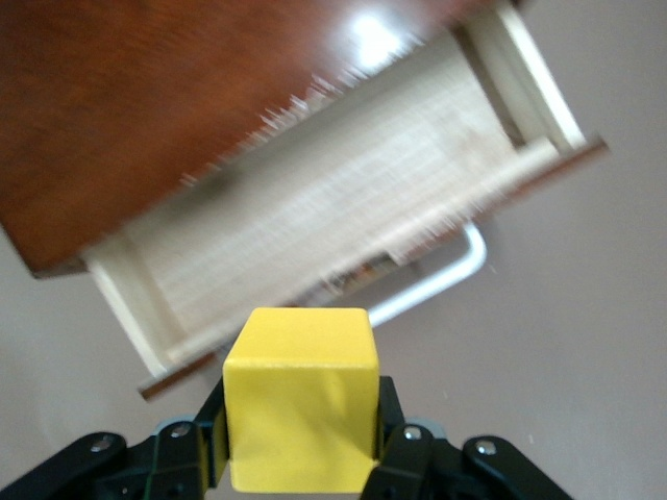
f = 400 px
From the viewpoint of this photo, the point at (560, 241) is 0.421 metres away.
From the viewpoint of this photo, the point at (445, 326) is 0.433 metres away.
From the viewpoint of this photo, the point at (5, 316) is 0.459 metres away.
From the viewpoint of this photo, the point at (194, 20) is 0.221 metres away.
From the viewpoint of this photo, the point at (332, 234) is 0.310 metres away.
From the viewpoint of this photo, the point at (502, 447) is 0.106 metres away.
